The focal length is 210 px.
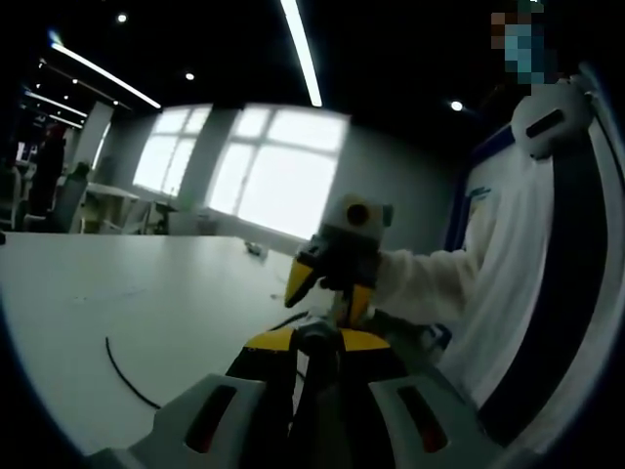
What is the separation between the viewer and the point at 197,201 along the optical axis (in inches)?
103.32

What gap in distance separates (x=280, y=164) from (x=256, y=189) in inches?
17.62

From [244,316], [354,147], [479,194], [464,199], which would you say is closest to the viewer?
[244,316]

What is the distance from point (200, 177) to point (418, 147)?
119.53 inches

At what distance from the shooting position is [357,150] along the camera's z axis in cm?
235.8

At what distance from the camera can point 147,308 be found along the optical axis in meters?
0.408

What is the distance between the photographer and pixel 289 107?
2.503 meters

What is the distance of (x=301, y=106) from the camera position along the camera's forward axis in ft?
8.104

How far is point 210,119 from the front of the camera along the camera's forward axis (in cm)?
261.3

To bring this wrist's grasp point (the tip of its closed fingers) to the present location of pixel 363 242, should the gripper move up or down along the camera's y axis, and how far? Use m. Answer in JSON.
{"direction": "up", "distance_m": 0.050}

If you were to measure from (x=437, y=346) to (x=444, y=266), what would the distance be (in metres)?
1.668

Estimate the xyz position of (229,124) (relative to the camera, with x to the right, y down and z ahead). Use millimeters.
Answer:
(-1286, -1652, 2574)

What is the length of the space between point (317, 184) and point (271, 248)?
976 millimetres

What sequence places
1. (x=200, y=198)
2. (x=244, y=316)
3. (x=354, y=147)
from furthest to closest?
(x=200, y=198), (x=354, y=147), (x=244, y=316)

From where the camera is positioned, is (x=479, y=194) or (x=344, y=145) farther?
(x=344, y=145)

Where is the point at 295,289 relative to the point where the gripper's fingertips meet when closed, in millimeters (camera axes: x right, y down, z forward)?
(-23, -6, 80)

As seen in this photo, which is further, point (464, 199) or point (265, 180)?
point (265, 180)

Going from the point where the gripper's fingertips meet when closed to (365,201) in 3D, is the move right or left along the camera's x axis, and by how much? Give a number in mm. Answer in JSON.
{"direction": "right", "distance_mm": 57}

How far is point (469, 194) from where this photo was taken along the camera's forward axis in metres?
1.830

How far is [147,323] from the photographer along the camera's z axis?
35.1 cm

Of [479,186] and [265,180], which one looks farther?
[265,180]

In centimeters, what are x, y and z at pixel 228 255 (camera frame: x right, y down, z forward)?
(-59.0, 13.5, 130.9)

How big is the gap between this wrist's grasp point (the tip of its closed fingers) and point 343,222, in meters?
0.156

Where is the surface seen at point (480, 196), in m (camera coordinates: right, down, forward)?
(1.658, -0.387, 1.558)

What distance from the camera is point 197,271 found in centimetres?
83.4

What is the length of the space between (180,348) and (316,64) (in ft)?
8.641

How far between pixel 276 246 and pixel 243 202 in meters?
0.742
